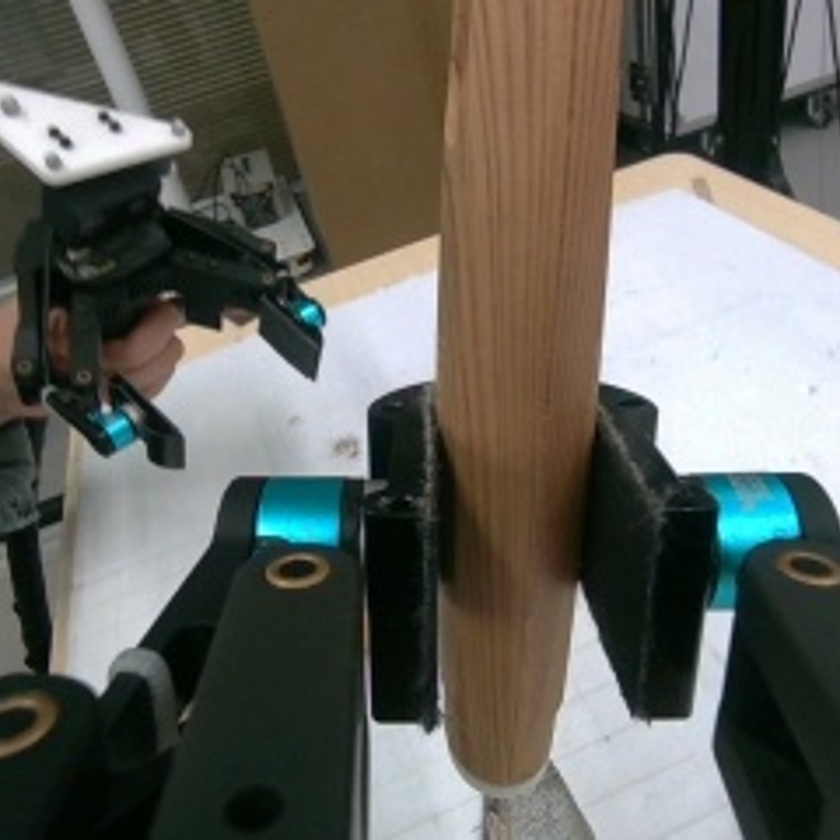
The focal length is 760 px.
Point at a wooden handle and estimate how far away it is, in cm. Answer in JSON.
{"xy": [533, 78], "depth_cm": 7.3}
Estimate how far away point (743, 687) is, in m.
0.072
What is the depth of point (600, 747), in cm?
28.4
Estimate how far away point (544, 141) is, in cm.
7.5
